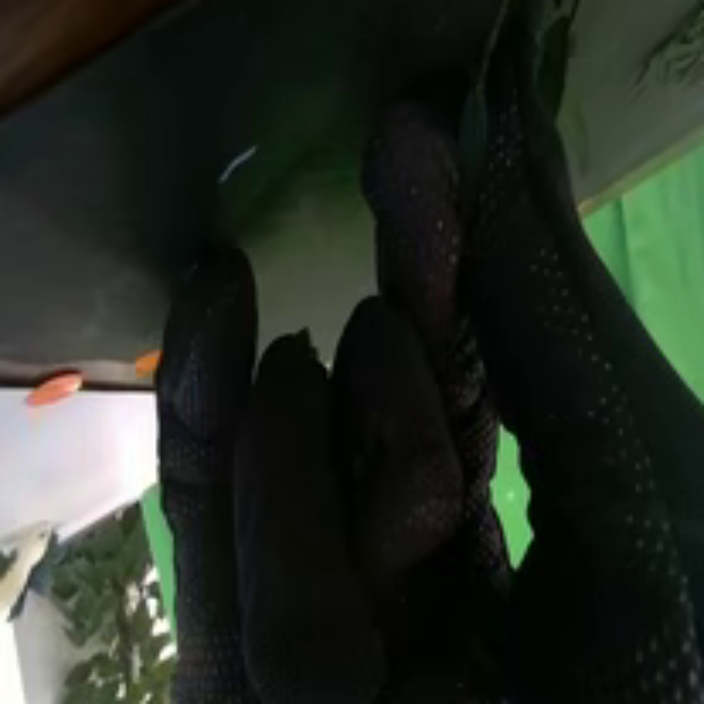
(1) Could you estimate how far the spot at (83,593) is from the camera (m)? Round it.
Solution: About 2.6 m from the camera.
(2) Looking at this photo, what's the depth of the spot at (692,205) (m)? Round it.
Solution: The spot at (692,205) sits about 1.0 m away.
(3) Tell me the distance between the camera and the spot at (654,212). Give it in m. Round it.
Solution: Maybe 1.1 m.
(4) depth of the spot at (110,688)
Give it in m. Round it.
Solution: Looks like 2.6 m.
